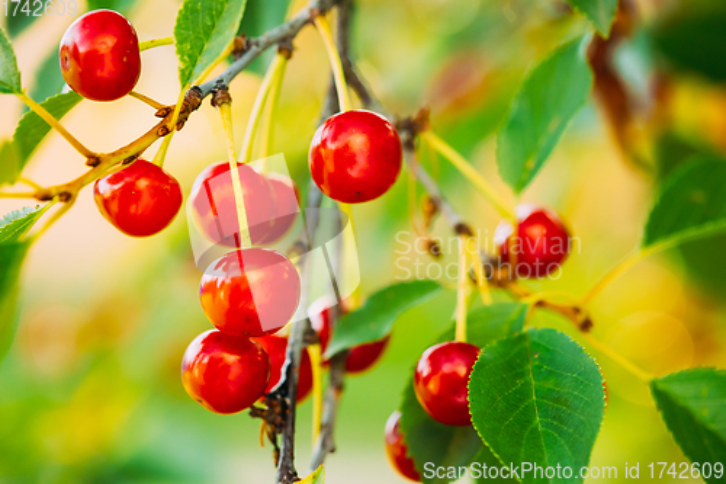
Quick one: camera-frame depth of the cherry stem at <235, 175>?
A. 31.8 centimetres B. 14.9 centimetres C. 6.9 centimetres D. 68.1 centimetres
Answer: B.
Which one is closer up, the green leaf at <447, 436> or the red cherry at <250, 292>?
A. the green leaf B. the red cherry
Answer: B.
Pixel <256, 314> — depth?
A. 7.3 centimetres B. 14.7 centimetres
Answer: B.
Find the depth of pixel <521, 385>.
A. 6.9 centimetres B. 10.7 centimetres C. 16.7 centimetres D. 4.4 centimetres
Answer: C.
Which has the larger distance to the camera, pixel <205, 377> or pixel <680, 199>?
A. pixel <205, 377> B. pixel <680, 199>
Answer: B.
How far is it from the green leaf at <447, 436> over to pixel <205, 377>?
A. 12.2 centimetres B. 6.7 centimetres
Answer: B.
